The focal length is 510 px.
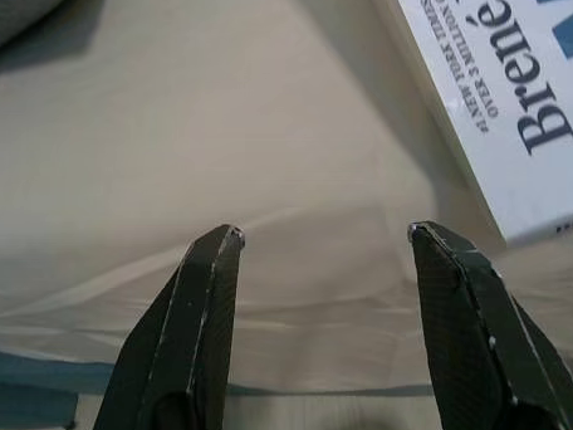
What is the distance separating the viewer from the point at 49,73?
27.4 centimetres

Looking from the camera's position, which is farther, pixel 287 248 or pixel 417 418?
pixel 417 418

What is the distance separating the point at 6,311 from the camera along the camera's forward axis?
0.297 meters

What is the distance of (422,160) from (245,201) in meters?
0.066

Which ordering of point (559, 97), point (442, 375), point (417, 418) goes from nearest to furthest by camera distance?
point (442, 375) < point (559, 97) < point (417, 418)

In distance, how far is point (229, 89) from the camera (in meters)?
0.219

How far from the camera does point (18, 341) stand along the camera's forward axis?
0.354m

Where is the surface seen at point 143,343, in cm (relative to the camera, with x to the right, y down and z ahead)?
(-2.1, 1.9, 7.6)

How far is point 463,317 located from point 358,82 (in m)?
0.131

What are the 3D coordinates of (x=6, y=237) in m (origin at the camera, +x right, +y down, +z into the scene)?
(-0.130, 0.010, 0.242)

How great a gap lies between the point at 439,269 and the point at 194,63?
0.177m

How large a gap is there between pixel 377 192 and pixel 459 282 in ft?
0.300

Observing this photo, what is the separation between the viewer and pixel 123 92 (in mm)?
246

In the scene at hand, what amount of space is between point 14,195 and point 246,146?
0.121 meters

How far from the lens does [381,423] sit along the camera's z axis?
1.726ft

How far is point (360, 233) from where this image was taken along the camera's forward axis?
0.182 metres

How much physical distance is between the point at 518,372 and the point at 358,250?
11.8 cm

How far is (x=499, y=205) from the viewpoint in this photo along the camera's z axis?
0.467 feet

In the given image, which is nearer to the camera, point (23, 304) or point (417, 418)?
point (23, 304)

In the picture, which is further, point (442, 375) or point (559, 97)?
point (559, 97)

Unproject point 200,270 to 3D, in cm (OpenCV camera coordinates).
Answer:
(-1.4, 0.9, 8.7)

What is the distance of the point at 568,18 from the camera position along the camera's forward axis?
141 mm

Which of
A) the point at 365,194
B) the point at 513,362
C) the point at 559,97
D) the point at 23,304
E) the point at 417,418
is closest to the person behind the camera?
the point at 513,362
